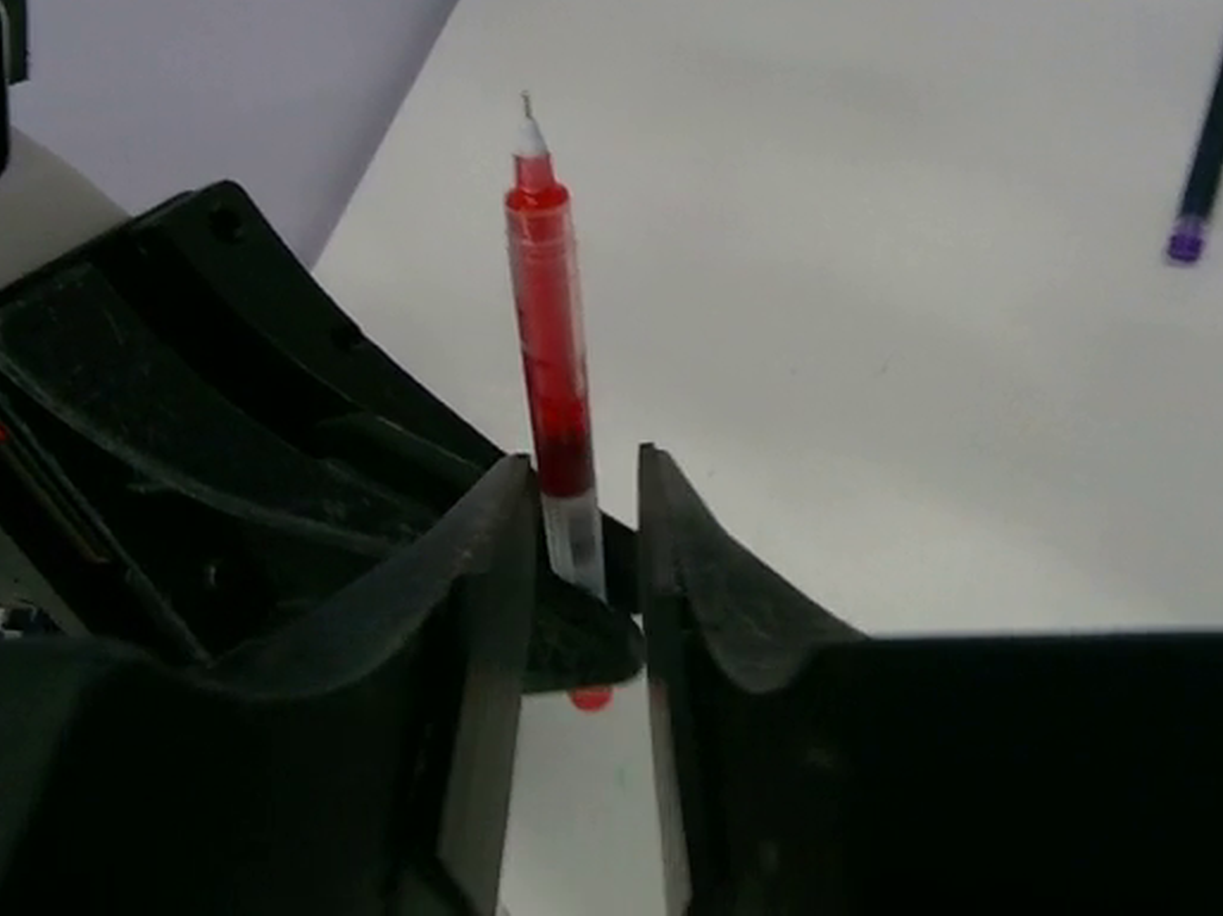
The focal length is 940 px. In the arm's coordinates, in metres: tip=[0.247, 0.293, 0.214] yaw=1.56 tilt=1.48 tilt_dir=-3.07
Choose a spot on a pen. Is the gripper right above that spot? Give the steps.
Pen: pixel (1193, 220)
Spot straight below the gripper: (585, 473)
Offset right in the picture: about 0.081 m
Offset up in the picture: about 0.117 m
Picture right, in the arm's axes = (cos(yaw), sin(yaw)) = (cos(1.56), sin(1.56)) = (0.011, 1.000)
Picture up, in the arm's axes = (-sin(yaw), cos(yaw)) = (-1.000, 0.011)
Move = offset right * picture right + offset up * picture up = 0.081 * (0.011, 1.000) + 0.117 * (-1.000, 0.011) = (-0.116, 0.082) m
New position = tip + move = (0.247, 0.293) + (-0.116, 0.082) = (0.131, 0.375) m
Distance to move = sqrt((-0.116)^2 + 0.082^2) = 0.142 m
Lined up (within 0.02 m)? 0.142 >= 0.02, so no
